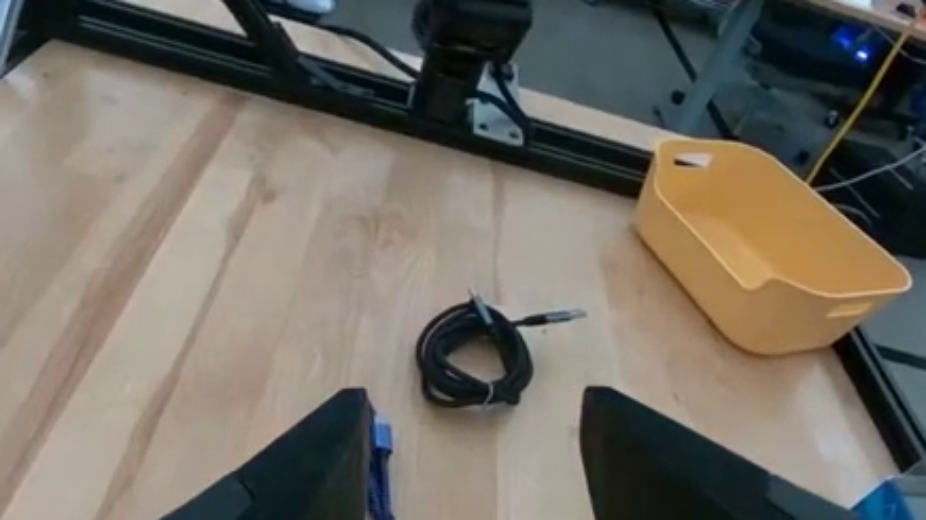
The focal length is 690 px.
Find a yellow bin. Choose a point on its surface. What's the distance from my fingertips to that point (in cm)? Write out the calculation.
Where the fingertips would meet: at (473, 410), depth ≈ 10.9 cm
Yellow bin: at (755, 240), depth ≈ 62.4 cm
Forward = object depth − fingertip depth = 62.4 − 10.9 = 51.5 cm
Right of the fingertips ≈ 30.8 cm
Down from the fingertips ≈ -6.8 cm
Straight-line distance = √(forward² + right² + down²) = √(51.5² + 30.8² + (-6.8)²) = 60.4 cm
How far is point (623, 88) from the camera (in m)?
3.125
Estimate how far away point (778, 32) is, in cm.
279.2
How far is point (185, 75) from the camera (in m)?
0.611
